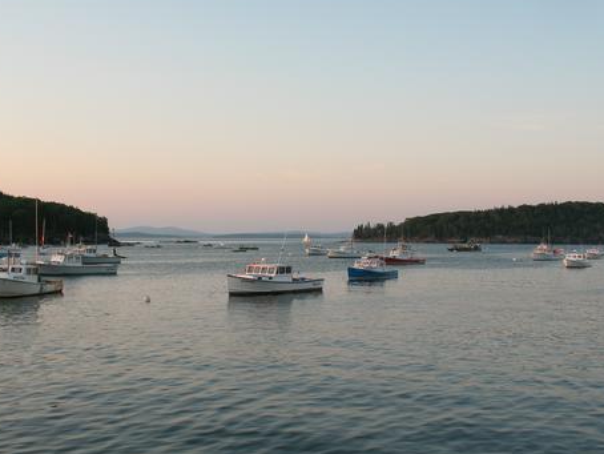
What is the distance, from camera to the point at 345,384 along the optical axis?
91.8 feet

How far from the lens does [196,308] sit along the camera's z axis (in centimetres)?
6082

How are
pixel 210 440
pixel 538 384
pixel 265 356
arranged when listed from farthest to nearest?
pixel 265 356 → pixel 538 384 → pixel 210 440

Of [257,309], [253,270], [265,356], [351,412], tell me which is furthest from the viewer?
[253,270]

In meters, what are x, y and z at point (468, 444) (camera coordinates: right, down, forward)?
(5.18, 6.74, 19.27)

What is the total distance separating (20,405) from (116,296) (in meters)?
50.6

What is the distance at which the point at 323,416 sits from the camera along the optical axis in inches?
885

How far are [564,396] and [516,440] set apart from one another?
740 cm

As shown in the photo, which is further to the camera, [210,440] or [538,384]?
[538,384]

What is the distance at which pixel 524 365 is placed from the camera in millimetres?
32756

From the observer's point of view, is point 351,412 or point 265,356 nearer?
point 351,412

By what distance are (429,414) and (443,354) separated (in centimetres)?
1350

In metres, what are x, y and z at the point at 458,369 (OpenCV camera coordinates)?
(7.86, 7.18, 31.41)

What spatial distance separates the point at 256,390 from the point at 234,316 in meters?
27.6

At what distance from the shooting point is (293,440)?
19.6 meters

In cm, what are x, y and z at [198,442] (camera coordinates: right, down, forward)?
(-320, 670, 1924)

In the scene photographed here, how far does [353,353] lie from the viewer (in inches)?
1430

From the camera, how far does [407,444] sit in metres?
19.3

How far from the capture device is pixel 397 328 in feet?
155

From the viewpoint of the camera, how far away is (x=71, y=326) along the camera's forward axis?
153ft

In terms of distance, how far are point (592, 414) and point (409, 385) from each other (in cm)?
758

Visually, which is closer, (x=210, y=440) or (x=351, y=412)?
(x=210, y=440)

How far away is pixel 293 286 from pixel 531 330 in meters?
31.8
